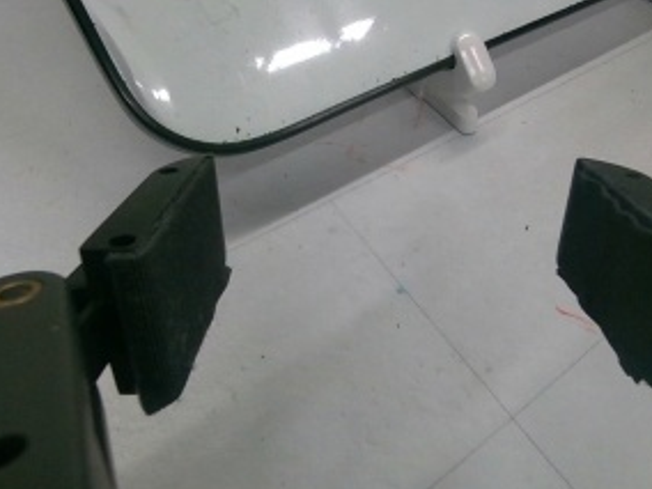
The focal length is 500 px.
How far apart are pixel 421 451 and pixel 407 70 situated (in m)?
0.12

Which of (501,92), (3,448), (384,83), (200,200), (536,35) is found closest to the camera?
(3,448)

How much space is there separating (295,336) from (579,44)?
0.21m

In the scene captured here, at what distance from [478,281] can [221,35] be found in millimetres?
112

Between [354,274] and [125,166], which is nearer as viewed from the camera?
[354,274]

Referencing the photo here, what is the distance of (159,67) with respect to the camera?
0.14 m

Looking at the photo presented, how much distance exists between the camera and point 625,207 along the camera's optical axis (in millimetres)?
83

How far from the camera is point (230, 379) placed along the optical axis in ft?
0.47

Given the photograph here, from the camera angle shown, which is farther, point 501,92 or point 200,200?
point 501,92

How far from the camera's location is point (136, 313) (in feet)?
0.26

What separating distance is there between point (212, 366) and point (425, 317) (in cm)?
6.6

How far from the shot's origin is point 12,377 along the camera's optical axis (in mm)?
62

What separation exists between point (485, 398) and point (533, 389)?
1.5cm

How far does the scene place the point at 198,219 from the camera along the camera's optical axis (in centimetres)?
9.7

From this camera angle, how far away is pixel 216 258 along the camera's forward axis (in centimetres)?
10.7

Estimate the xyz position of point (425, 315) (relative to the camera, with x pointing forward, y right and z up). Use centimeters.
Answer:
(15.7, 3.2, -2.3)

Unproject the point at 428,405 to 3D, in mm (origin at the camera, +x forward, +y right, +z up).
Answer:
(141, 29, -46)

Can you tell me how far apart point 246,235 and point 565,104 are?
0.511 ft

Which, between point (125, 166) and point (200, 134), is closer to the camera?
point (200, 134)

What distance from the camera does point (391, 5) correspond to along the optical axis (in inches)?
6.78

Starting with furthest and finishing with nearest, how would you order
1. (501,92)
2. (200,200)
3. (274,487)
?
(501,92), (274,487), (200,200)

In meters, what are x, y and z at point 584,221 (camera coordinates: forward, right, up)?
(0.095, 0.051, 0.005)

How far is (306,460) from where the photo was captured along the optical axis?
0.435 ft
